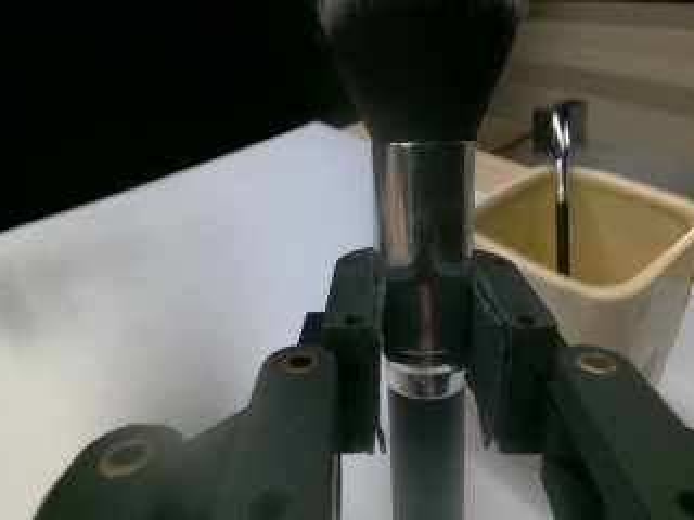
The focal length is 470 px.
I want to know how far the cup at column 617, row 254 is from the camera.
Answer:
Around 21.6 centimeters.
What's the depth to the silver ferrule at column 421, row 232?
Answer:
Around 7.9 centimeters.
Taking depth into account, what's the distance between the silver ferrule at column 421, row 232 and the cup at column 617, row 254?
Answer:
Around 18.0 centimeters.
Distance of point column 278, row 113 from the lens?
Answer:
Around 136.5 centimeters.
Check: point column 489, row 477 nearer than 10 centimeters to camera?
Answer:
No.
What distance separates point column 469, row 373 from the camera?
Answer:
Around 8.8 centimeters.
